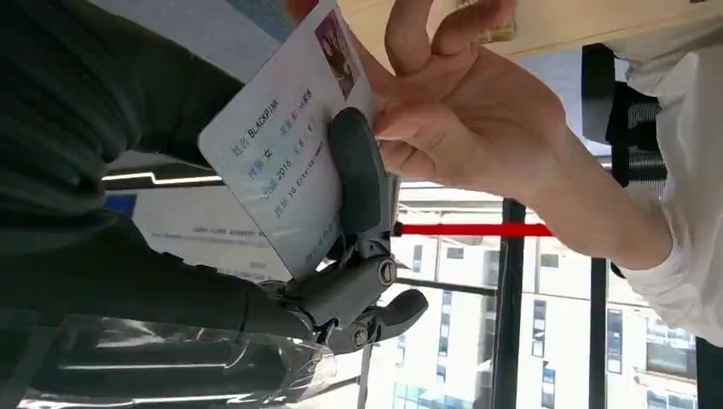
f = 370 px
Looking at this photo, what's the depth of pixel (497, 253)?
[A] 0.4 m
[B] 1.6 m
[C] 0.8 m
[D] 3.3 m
[D]
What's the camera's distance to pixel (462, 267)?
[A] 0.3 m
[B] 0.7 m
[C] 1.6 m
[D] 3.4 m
[D]
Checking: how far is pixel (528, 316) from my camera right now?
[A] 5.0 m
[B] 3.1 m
[B]
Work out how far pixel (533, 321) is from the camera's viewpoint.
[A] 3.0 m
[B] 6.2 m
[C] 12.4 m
[A]
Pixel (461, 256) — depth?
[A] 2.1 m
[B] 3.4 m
[B]
